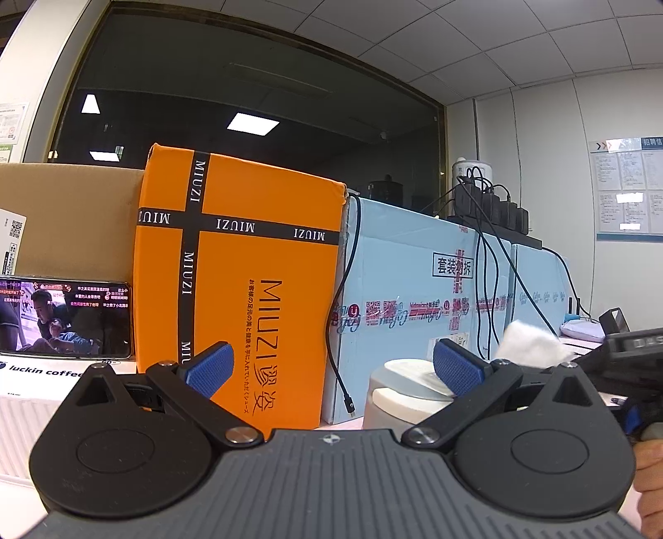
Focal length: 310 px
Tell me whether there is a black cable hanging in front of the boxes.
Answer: Yes, a black cable hangs down in front of the boxes.
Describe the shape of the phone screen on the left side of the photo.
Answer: The phone screen is a wide rectangle.
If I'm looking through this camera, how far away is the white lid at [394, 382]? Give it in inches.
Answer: 5.5in.
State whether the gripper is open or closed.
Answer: The gripper is open.
